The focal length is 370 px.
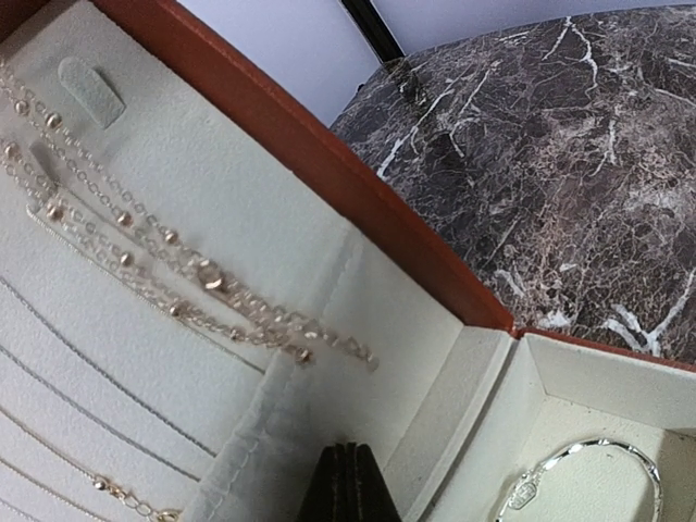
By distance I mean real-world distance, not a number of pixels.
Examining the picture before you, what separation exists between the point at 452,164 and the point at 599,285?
0.155m

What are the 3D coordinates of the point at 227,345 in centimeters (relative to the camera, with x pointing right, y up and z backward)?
(-2.7, -2.0, -8.6)

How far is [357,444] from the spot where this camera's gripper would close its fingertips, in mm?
9

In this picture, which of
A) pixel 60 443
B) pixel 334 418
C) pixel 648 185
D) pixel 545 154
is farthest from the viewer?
pixel 545 154

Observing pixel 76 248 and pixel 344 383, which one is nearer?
pixel 76 248

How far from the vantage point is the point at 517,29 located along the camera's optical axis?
1.178ft

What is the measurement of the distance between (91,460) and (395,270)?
0.098 m

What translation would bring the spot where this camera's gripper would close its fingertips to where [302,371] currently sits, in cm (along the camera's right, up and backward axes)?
(-1.2, 2.6, -0.2)

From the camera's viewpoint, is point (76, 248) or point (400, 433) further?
point (400, 433)

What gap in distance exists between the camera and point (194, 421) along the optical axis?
0.081 m

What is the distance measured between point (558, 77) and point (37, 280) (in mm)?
365

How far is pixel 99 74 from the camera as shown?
0.229 feet

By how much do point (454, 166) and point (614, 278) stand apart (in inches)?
6.07

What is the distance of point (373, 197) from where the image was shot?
8.9cm

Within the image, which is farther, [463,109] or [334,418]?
[463,109]

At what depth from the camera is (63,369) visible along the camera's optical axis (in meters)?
0.066

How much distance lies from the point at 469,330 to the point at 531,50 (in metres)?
0.350

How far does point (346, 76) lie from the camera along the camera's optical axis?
0.531m

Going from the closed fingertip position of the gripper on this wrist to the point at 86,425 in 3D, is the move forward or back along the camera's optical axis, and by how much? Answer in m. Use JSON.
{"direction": "back", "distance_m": 0.025}

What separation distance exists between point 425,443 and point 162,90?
121mm

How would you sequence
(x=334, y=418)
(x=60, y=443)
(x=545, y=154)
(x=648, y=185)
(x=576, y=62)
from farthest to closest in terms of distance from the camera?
(x=576, y=62) → (x=545, y=154) → (x=648, y=185) → (x=334, y=418) → (x=60, y=443)

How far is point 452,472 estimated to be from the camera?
0.090 m

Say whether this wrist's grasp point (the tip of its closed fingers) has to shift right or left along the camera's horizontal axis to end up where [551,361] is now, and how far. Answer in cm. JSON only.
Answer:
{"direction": "right", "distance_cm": 6.6}

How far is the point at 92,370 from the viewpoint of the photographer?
0.228 feet

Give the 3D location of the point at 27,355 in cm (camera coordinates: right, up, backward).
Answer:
(-7.0, -2.1, -6.2)

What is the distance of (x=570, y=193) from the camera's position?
19.1cm

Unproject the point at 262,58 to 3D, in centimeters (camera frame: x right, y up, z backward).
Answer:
(-9.9, 26.6, -43.0)
